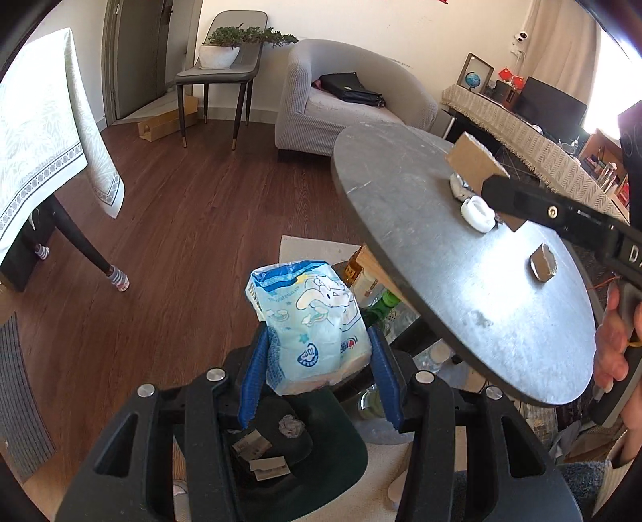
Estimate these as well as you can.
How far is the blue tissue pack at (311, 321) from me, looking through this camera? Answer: approx. 11.7 cm
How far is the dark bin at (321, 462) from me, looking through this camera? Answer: approx. 38.2 cm
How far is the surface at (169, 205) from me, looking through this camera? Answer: approx. 83.5 cm
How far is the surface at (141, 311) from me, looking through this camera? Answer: approx. 56.7 cm
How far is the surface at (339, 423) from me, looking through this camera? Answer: approx. 31.1 cm
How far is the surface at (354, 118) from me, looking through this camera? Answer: approx. 93.4 cm
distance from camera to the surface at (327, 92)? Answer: approx. 107.9 cm
